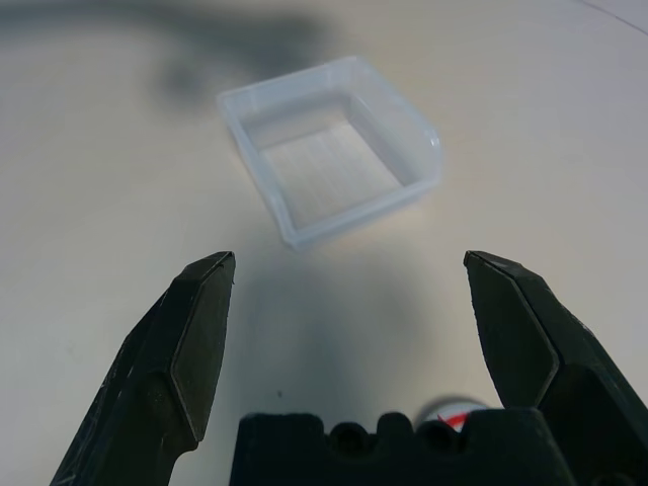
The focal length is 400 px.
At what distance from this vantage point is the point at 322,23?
0.391 m

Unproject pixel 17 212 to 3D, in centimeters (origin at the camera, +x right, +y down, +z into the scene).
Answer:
(-18.9, -1.9, 25.0)

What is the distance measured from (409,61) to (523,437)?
354 mm

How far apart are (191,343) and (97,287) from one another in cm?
16.3

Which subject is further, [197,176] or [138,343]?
[197,176]

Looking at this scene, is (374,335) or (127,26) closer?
(374,335)

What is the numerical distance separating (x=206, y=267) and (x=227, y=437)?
106mm

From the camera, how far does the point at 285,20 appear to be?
394mm

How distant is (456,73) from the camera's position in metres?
0.342

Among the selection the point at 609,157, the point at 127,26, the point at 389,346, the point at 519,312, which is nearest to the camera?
the point at 519,312

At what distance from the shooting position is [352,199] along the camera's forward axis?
0.256m

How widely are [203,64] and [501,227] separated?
0.917ft

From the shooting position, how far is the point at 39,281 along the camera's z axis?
8.74 inches

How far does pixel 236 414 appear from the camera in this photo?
0.183 metres

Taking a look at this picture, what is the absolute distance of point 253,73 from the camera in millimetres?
341

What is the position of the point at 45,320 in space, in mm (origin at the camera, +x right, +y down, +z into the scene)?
(-143, 41, 209)

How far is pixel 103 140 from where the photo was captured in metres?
0.291

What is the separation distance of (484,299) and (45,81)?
1.267 feet

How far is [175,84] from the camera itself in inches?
13.05

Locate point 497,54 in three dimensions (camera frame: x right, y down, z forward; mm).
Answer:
(164, -170, 359)

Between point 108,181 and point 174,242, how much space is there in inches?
2.91

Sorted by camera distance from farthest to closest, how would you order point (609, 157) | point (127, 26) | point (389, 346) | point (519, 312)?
1. point (127, 26)
2. point (609, 157)
3. point (389, 346)
4. point (519, 312)
